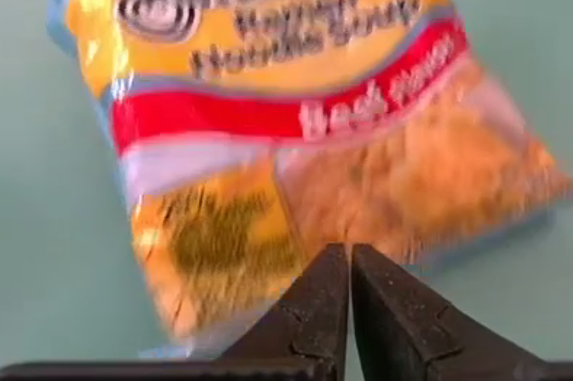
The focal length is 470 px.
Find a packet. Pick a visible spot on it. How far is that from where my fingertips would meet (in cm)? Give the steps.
Where the fingertips would meet: at (350, 264), depth ≈ 11.0 cm
Packet: at (313, 124), depth ≈ 12.5 cm
Forward = object depth - fingertip depth = 12.5 - 11.0 = 1.5 cm
Right of the fingertips ≈ -0.8 cm
Down from the fingertips ≈ -3.4 cm
Total distance = sqrt(forward^2 + right^2 + down^2) = sqrt(1.5^2 + (-0.8)^2 + (-3.4)^2) = 3.8 cm
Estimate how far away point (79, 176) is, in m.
0.15
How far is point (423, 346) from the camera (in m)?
0.06
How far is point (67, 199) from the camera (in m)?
0.15
